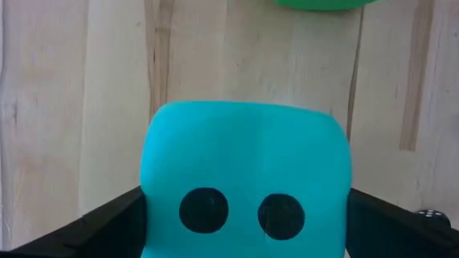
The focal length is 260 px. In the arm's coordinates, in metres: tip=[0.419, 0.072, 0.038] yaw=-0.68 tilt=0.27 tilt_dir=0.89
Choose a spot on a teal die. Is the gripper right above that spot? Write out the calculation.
Teal die: at (247, 195)
Spot straight below the gripper: (244, 194)
Gap right in the image ~ -0.002 m
Gap up in the image ~ 0.005 m
Image right, in the arm's axes = (cos(yaw), sin(yaw)) = (cos(-0.68), sin(-0.68)) = (0.778, -0.629)
Image up, in the arm's axes = (-sin(yaw), cos(yaw)) = (0.629, 0.778)
Move = gap right * image right + gap up * image up = -0.002 * (0.778, -0.629) + 0.005 * (0.629, 0.778) = (0.002, 0.005) m
Target = tip + move = (0.419, 0.072) + (0.002, 0.005) = (0.421, 0.077) m
Length of the move = sqrt(0.002**2 + 0.005**2) = 0.005 m
Lined up (within 0.02 m)? 0.005 < 0.02, so yes
